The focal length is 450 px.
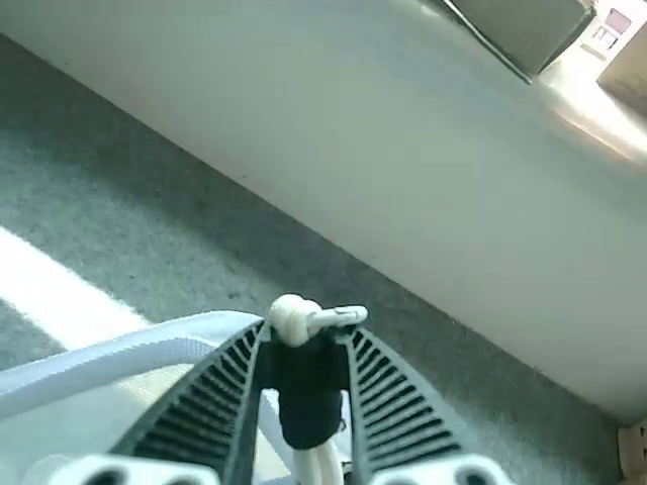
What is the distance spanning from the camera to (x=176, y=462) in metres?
0.08

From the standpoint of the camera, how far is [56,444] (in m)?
0.28

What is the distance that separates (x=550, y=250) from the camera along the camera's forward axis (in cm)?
44.6

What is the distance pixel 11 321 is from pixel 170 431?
0.33 m

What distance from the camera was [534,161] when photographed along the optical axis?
1.331ft

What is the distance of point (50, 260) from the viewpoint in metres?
0.39

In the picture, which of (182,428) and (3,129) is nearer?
(182,428)

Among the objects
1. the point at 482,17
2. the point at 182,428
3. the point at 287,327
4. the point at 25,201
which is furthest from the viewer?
the point at 25,201

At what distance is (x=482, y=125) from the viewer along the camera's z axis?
15.89 inches

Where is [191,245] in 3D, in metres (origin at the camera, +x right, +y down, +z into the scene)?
(-0.142, 0.002, 0.452)

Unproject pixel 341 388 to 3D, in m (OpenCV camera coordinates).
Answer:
(0.001, 0.038, 0.118)

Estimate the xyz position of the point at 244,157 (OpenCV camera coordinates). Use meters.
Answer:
(-0.103, -0.097, 0.515)

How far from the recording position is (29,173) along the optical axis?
43.5 centimetres

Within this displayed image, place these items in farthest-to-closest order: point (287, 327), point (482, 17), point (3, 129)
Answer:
point (3, 129) → point (482, 17) → point (287, 327)

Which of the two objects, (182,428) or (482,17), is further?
(482,17)

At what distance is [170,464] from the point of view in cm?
7.6

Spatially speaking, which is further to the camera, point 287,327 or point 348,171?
point 348,171

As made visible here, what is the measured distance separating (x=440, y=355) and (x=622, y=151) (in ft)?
0.83

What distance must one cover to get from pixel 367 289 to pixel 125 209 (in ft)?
0.86

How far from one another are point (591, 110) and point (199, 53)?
1.209 feet

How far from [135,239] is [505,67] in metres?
0.36

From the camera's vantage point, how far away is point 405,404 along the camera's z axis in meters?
0.09

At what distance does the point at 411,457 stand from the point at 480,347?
0.47 meters
